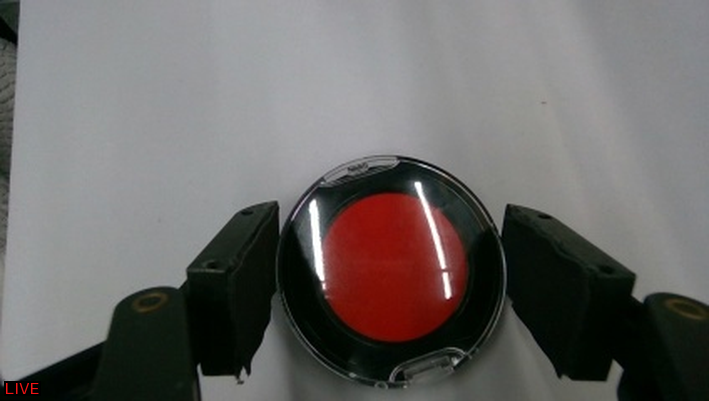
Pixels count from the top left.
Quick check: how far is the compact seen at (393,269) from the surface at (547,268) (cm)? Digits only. 3.8
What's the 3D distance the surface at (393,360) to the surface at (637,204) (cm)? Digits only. 9.2
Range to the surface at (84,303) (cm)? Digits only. 10.5
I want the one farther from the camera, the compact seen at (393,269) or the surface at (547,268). compact seen at (393,269)
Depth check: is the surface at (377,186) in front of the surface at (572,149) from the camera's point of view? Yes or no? Yes
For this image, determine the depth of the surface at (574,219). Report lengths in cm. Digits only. 11.3
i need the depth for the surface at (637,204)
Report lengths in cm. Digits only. 11.5
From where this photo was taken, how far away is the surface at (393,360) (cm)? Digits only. 9.4
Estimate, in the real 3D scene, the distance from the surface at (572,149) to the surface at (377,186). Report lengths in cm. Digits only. 7.6
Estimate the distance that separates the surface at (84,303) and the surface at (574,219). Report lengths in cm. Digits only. 15.0
